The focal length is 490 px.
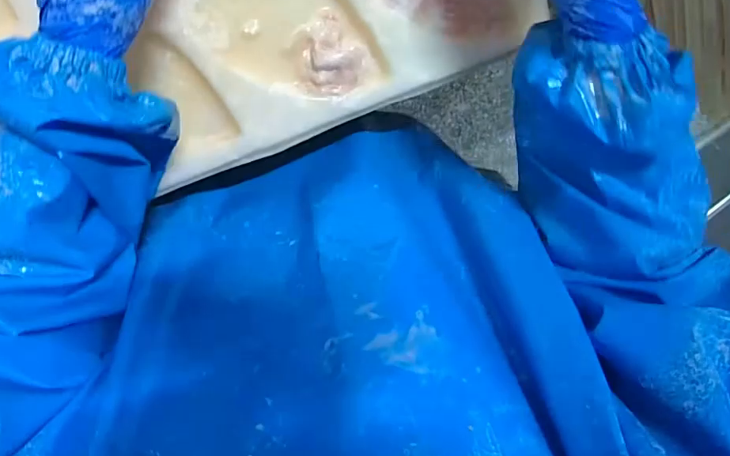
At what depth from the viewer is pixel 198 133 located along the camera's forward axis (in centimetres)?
31.7

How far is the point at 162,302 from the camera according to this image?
266 millimetres

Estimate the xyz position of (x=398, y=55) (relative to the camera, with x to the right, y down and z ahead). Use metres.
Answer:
(0.025, -0.116, 0.319)

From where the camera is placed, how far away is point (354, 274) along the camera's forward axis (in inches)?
9.90

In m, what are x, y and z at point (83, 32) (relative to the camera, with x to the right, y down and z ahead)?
(-0.125, -0.086, 0.179)

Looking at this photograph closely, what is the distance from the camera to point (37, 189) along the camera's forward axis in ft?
0.622

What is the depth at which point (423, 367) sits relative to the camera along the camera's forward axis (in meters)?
0.205

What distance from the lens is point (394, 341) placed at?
0.691 ft

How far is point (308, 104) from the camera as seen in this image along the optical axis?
322mm

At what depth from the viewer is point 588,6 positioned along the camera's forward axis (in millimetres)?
214

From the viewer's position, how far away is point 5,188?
0.591 feet

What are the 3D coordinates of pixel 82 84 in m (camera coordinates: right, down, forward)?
(-0.125, -0.061, 0.183)
